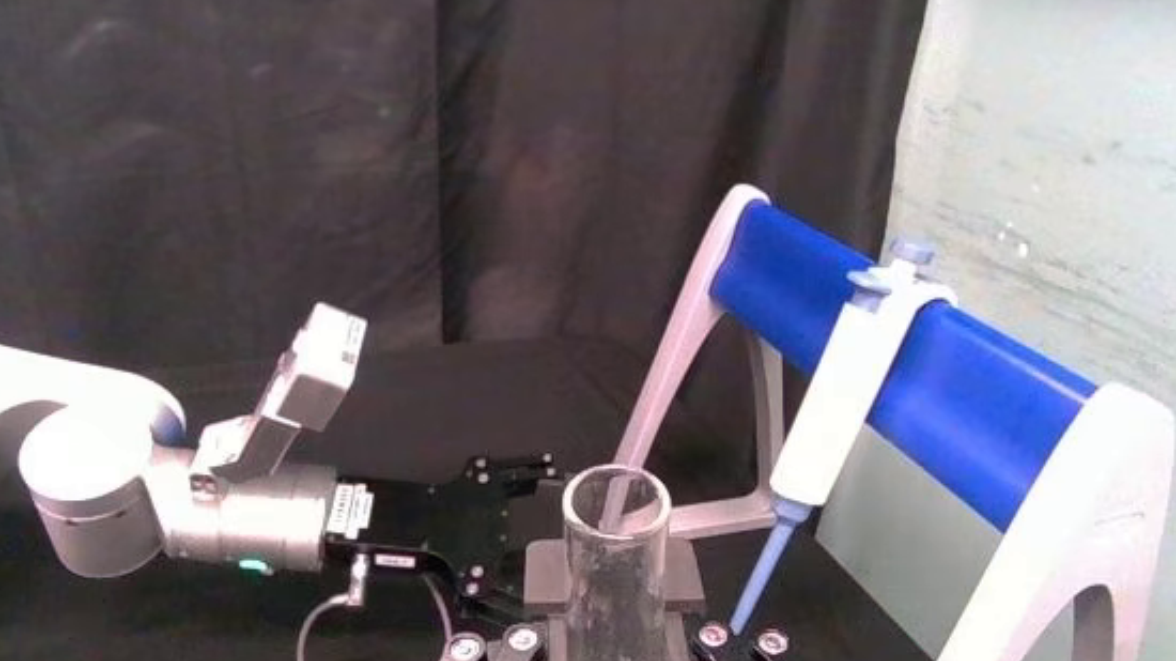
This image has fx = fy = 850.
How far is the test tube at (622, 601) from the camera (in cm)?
14.2
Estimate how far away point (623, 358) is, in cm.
91.5
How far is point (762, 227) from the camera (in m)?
0.52
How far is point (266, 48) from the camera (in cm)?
73.0
